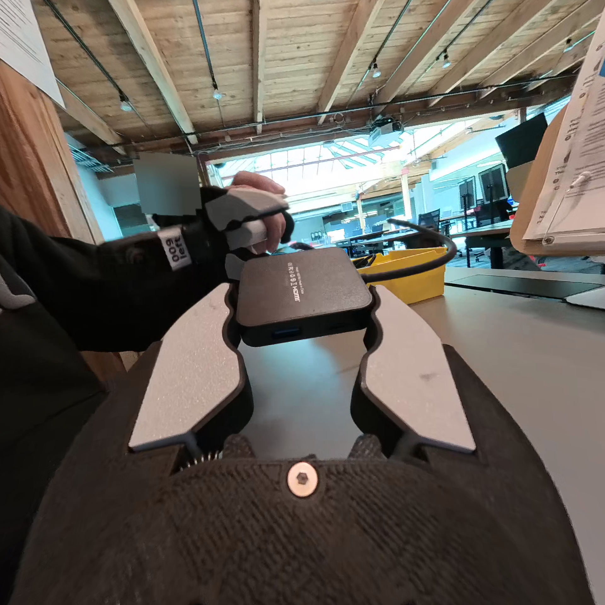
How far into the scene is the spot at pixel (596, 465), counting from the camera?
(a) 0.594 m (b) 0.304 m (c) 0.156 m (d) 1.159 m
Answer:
c
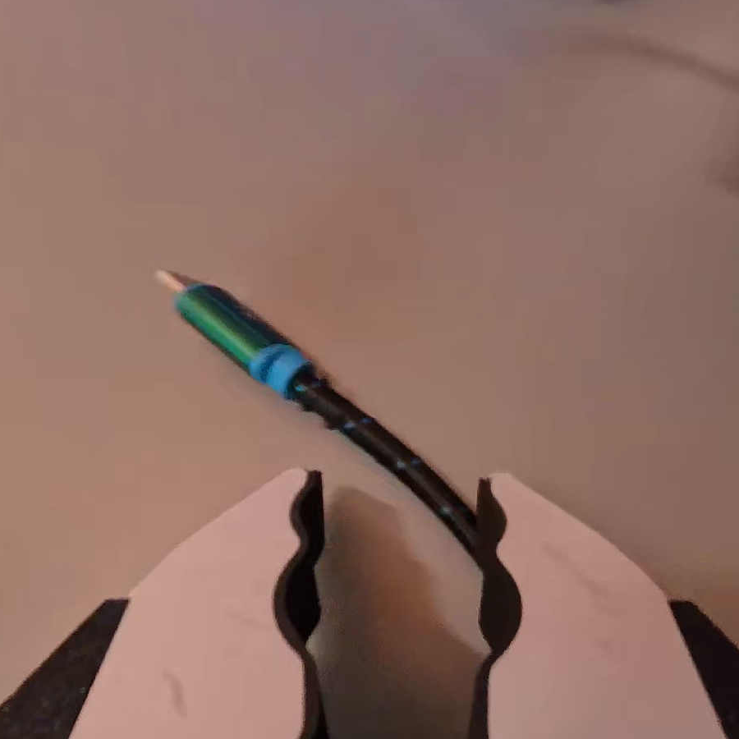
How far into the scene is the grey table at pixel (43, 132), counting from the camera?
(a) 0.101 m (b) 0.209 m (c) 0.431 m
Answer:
b
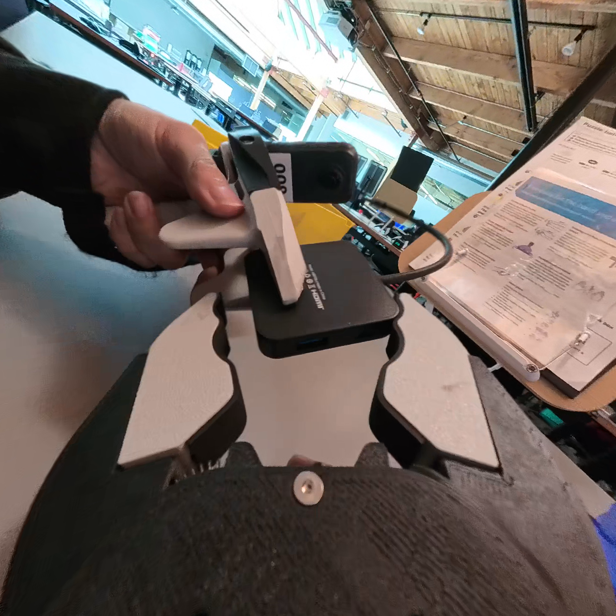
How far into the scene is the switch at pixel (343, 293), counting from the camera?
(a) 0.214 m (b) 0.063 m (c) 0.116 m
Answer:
c
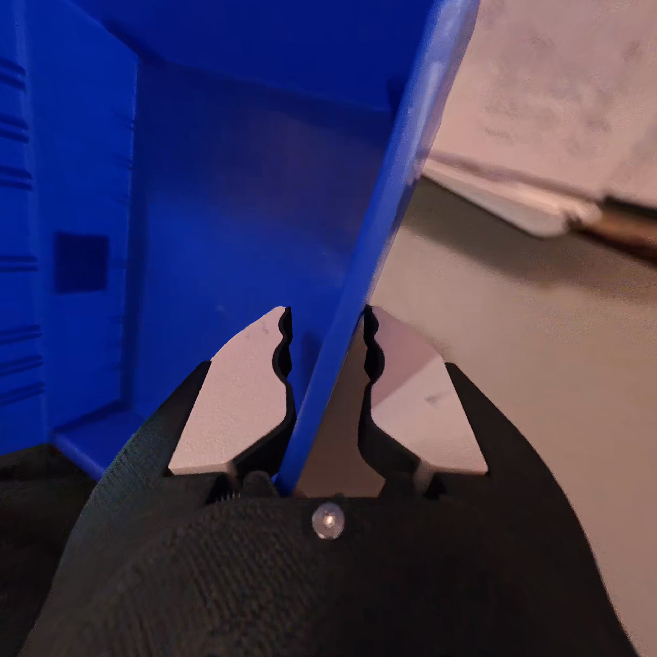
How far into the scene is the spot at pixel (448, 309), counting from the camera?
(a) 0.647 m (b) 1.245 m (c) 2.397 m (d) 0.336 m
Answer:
d
